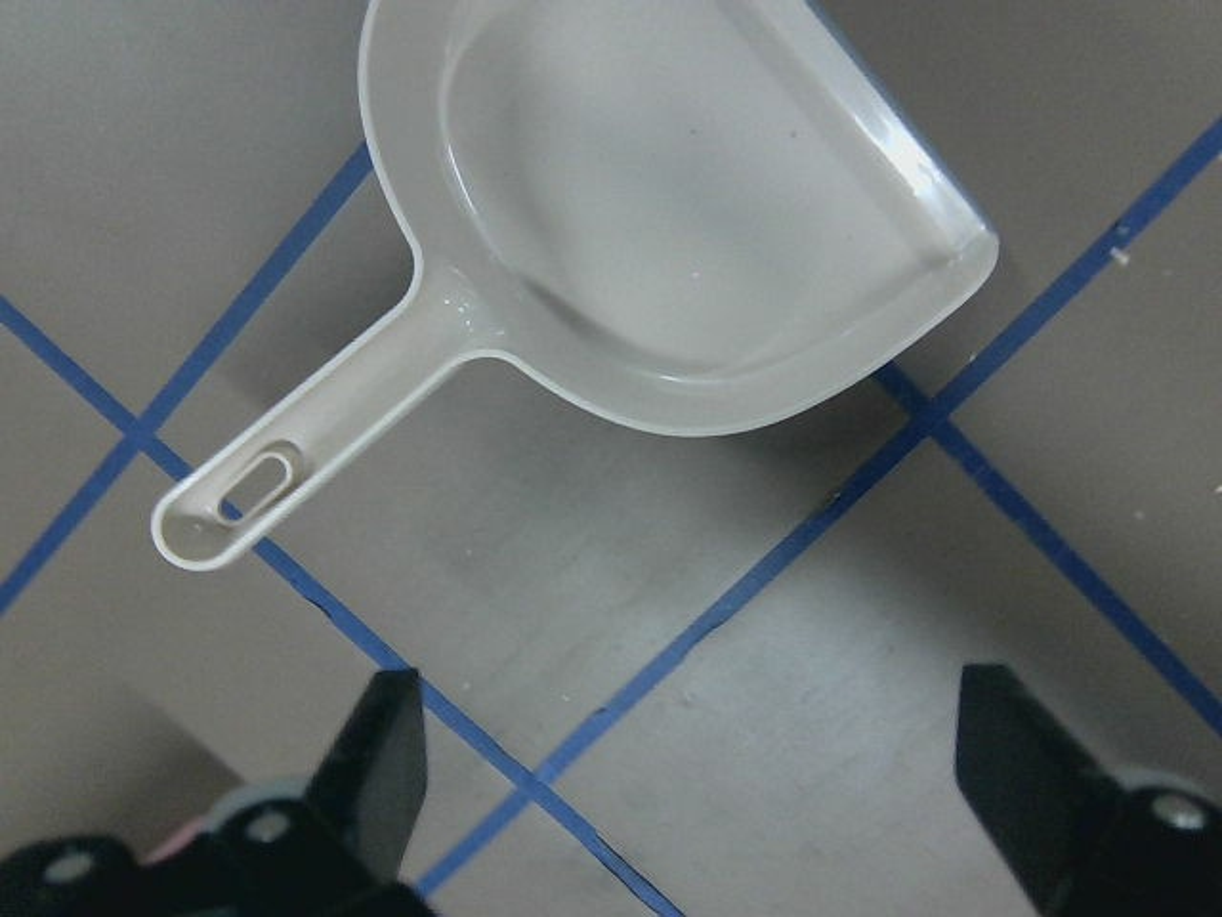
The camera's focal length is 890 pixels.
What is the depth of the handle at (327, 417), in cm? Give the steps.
True span ~ 13.1 cm
Edge pixels: (166, 556), (472, 294)
Span in the image = sqrt((472 - 166)**2 + (556 - 294)**2) = 403 px
Distance from the camera = focal length * true span / span in the image = 890 * 13.1 / 403 = 28.9 cm
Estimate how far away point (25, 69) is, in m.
0.357
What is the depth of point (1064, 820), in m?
0.109
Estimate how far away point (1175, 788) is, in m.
0.101
